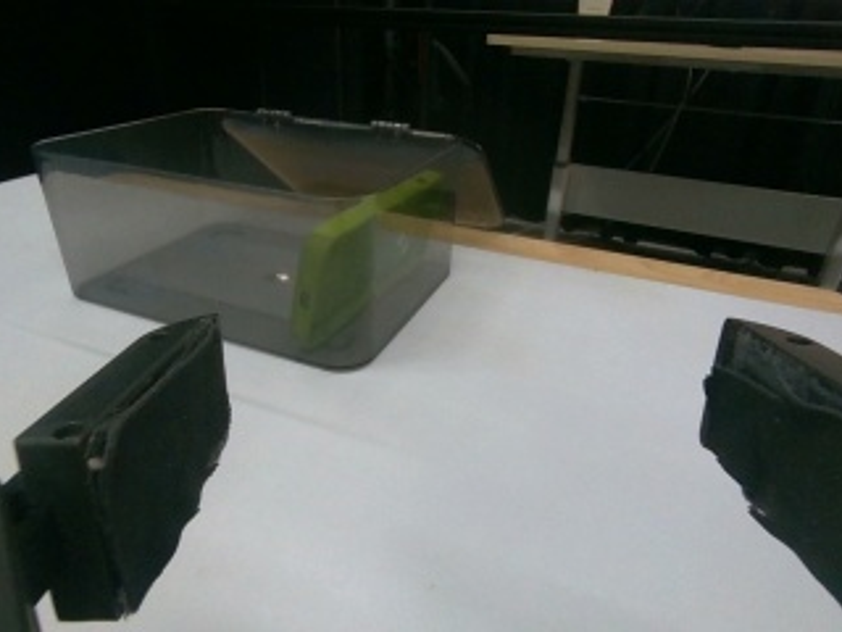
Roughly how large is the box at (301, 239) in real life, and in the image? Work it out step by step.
Actual size ≈ 25.2 cm
Endpoints: (52, 213), (449, 255)
Size in pixels = √((449 - 52)² + (255 - 213)²) = 399 px
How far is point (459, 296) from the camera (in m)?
0.399
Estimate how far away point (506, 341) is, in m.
0.349
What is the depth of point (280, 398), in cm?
29.2
